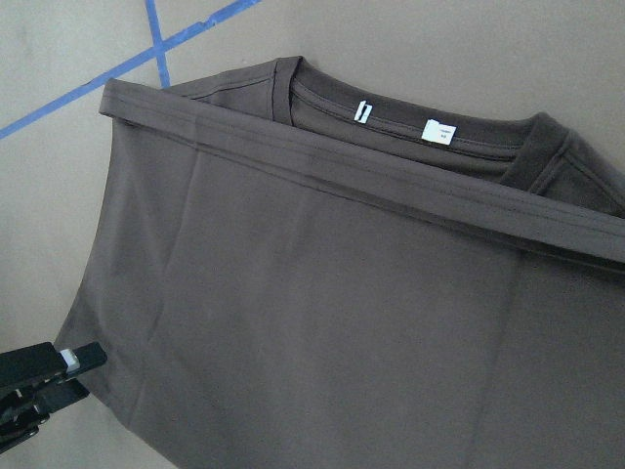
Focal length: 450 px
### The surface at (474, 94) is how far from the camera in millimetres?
281

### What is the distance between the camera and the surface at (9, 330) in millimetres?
499

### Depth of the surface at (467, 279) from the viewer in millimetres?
287

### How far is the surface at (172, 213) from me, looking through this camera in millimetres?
387

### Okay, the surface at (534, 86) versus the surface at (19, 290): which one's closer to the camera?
surface at (534, 86)

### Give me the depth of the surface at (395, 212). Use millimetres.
304

